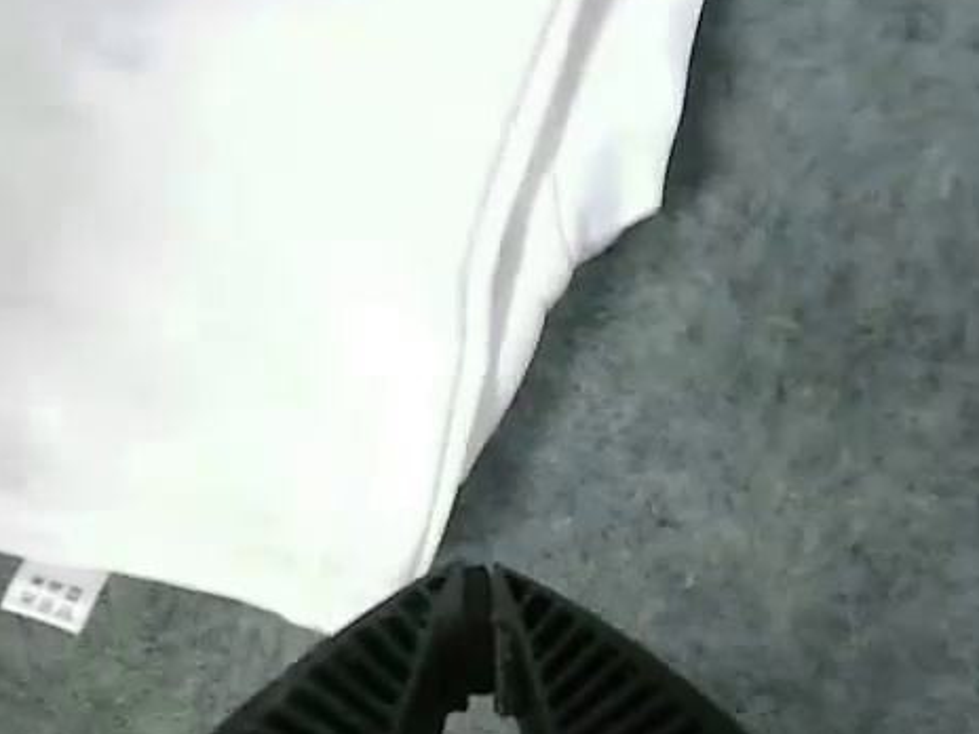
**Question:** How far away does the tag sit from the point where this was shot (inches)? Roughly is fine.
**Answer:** 7

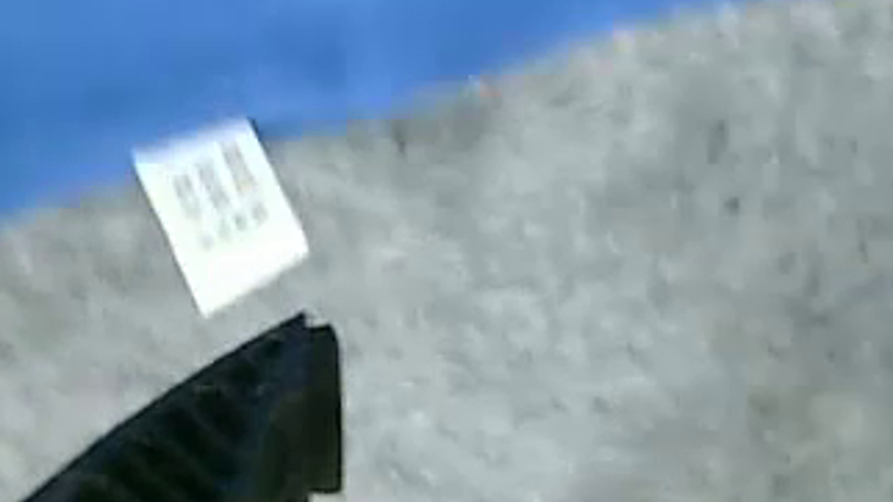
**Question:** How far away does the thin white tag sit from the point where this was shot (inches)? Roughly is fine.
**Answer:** 7

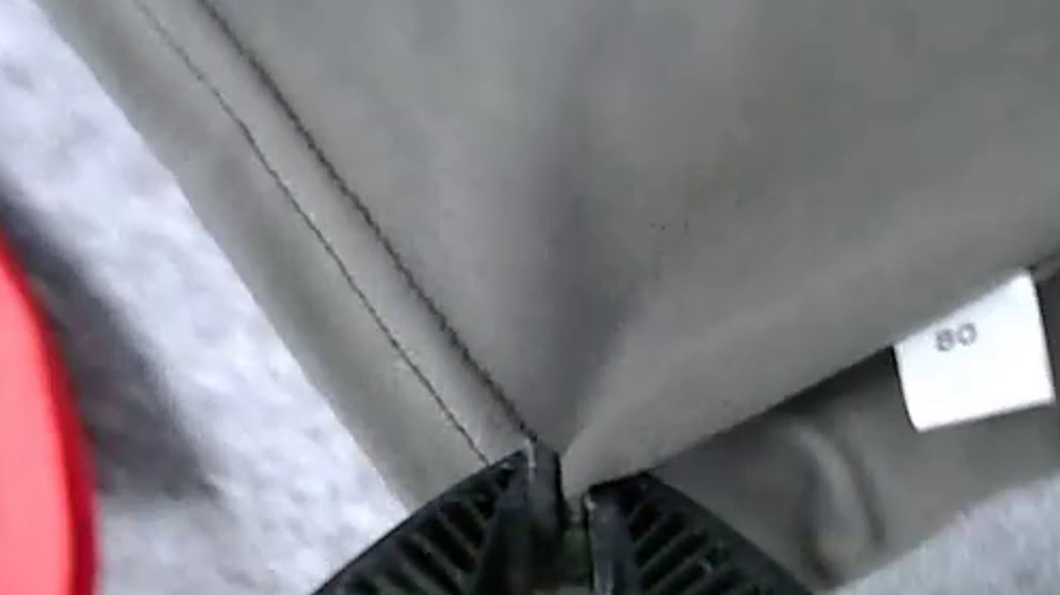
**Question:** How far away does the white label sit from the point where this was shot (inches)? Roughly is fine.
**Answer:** 6

